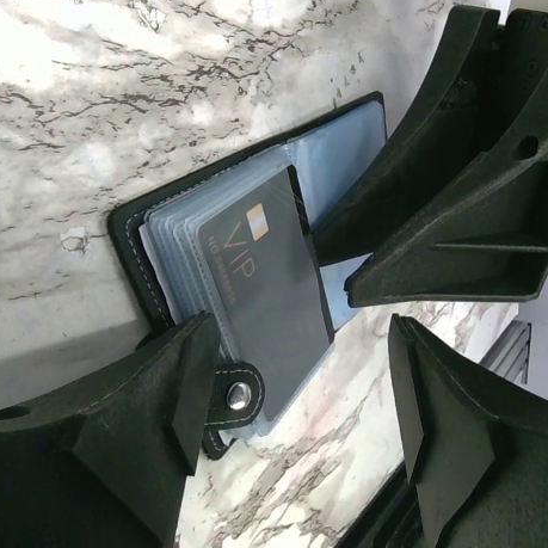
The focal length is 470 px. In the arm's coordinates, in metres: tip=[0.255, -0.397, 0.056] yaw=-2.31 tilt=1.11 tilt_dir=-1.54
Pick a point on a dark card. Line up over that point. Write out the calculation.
Dark card: at (256, 242)
Where the gripper would land: (248, 314)
Offset right in the picture ~ 0.005 m
Offset up in the picture ~ 0.025 m
Picture right, in the arm's axes = (cos(yaw), sin(yaw)) = (cos(-2.31), sin(-2.31)) = (-0.674, -0.739)
Picture up, in the arm's axes = (-sin(yaw), cos(yaw)) = (0.739, -0.674)
Move = offset right * picture right + offset up * picture up = 0.005 * (-0.674, -0.739) + 0.025 * (0.739, -0.674) = (0.015, -0.021) m
Goal = tip + move = (0.255, -0.397) + (0.015, -0.021) = (0.270, -0.418) m
Length of the move = sqrt(0.015**2 + (-0.021)**2) = 0.026 m
Already lined up (within 0.02 m)? 0.026 >= 0.02, so no
